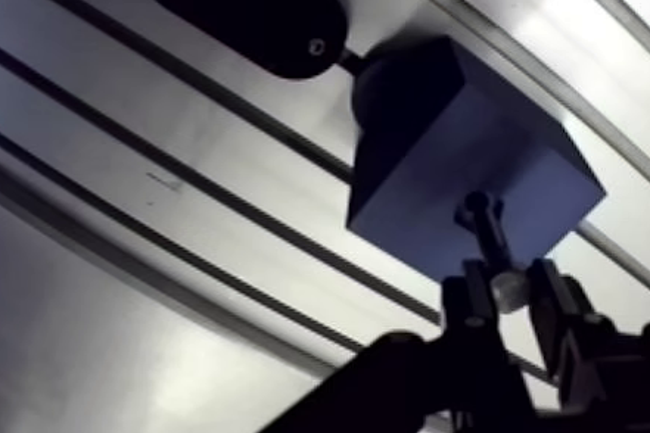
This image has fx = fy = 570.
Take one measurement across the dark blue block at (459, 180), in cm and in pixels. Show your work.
Actual size ≈ 11.0 cm
Opposite edges: (353, 95), (547, 250)
Size in pixels = √((547 − 353)² + (250 − 95)²) = 248 px
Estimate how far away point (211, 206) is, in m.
0.295
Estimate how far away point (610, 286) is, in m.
0.333
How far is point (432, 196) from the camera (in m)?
0.212
